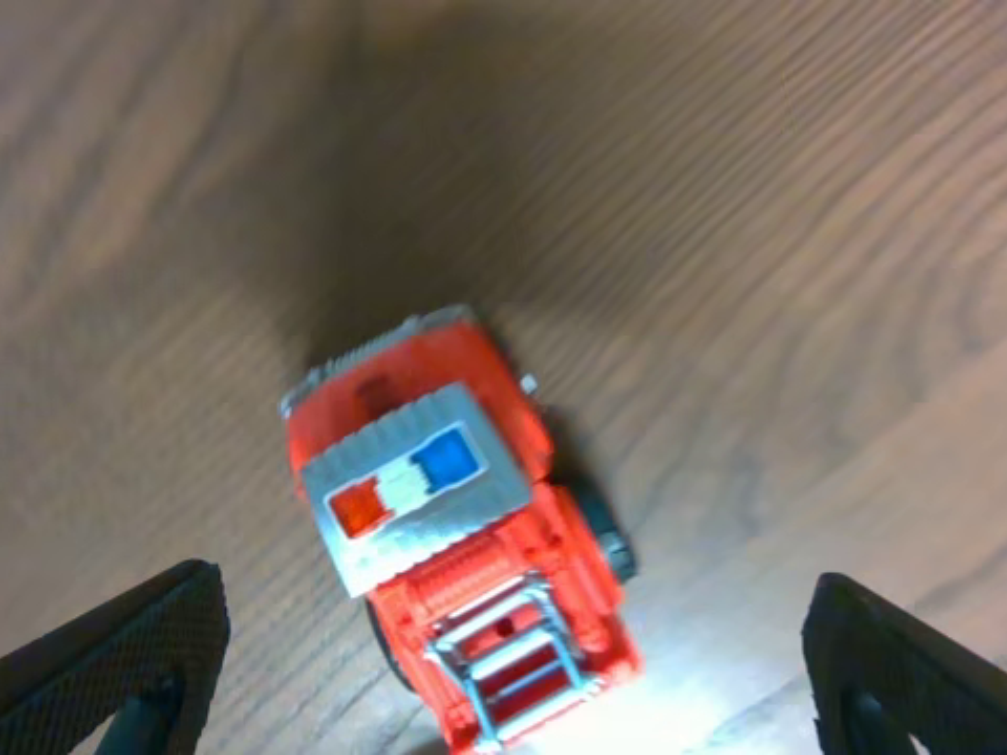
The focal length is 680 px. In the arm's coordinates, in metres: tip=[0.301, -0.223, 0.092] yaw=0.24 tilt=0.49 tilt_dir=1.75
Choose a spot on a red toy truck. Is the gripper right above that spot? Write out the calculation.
Red toy truck: at (477, 546)
Where the gripper would land: (499, 560)
Error right in the picture ~ -0.005 m
Error up in the picture ~ 0.002 m
Picture right, in the arm's axes = (cos(yaw), sin(yaw)) = (cos(0.24), sin(0.24)) = (0.971, 0.238)
Picture up, in the arm's axes = (-sin(yaw), cos(yaw)) = (-0.238, 0.971)
Move = error right * picture right + error up * picture up = -0.005 * (0.971, 0.238) + 0.002 * (-0.238, 0.971) = (-0.005, 0.001) m
Target = tip + move = (0.301, -0.223) + (-0.005, 0.001) = (0.296, -0.222) m
Distance to move = sqrt((-0.005)**2 + 0.001**2) = 0.005 m
Lined up (within 0.02 m)? 0.005 < 0.02, so yes
